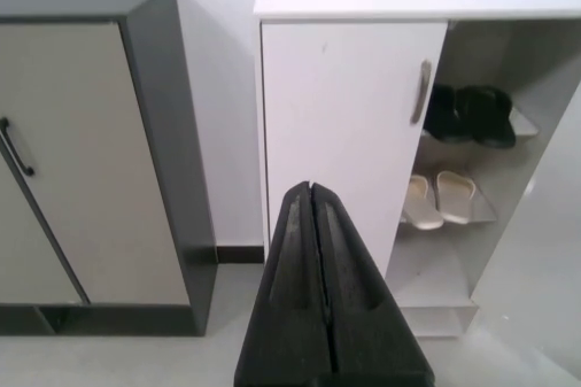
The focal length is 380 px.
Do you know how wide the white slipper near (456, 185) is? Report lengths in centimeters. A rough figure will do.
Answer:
7
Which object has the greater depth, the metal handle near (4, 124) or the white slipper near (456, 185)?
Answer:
white slipper
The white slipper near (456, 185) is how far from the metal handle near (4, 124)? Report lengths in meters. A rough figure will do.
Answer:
0.82
